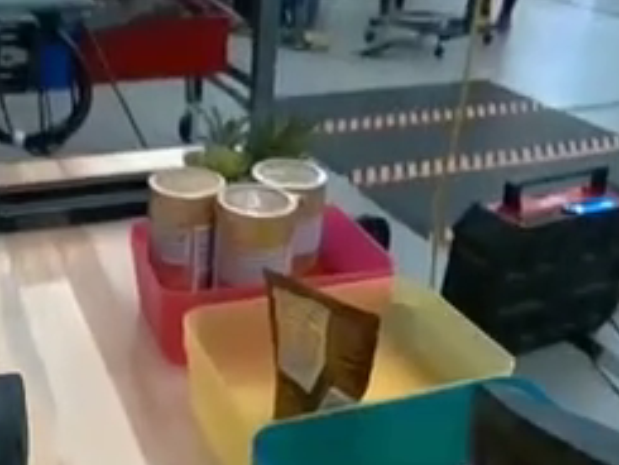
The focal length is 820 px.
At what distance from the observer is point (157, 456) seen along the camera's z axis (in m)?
0.514

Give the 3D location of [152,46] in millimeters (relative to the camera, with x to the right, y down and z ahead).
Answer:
(-523, -611, 2689)

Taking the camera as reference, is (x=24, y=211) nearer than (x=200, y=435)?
No

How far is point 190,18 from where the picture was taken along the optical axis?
2.722m

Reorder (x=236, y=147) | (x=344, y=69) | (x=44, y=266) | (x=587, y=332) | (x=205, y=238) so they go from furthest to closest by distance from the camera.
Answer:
(x=344, y=69)
(x=587, y=332)
(x=236, y=147)
(x=44, y=266)
(x=205, y=238)

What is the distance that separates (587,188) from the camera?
2.719 metres

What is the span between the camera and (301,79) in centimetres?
458.6

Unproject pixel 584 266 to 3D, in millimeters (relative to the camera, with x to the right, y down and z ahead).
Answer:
(817, 109, 2642)

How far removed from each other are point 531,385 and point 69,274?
0.395 m

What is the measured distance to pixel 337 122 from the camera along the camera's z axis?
13.126ft

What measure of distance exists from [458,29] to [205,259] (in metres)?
4.972

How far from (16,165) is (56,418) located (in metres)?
0.457

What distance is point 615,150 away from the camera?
4064mm

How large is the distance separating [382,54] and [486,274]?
294.9 centimetres

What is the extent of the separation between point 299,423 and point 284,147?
0.404m

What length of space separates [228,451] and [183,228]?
188 mm

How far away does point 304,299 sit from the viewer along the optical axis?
1.638 feet

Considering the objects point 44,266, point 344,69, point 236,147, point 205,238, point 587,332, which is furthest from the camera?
point 344,69

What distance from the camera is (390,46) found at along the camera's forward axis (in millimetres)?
5239

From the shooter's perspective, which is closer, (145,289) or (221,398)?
(221,398)

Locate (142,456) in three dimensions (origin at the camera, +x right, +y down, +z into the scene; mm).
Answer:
(-108, 144, 512)

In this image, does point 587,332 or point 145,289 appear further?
point 587,332

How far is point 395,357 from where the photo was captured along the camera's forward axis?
25.29 inches
